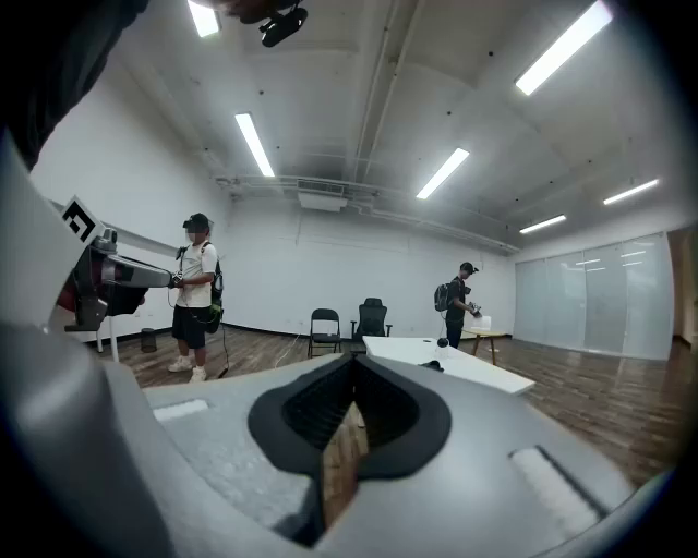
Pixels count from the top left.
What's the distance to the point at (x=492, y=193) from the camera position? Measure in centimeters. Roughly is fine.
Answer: I'd estimate 277 cm.
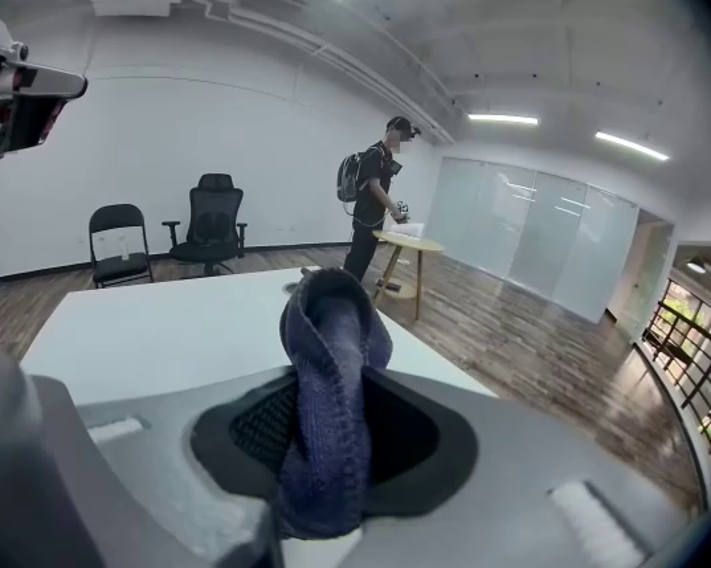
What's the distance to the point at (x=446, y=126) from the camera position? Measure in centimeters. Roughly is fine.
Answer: I'd estimate 338 cm.
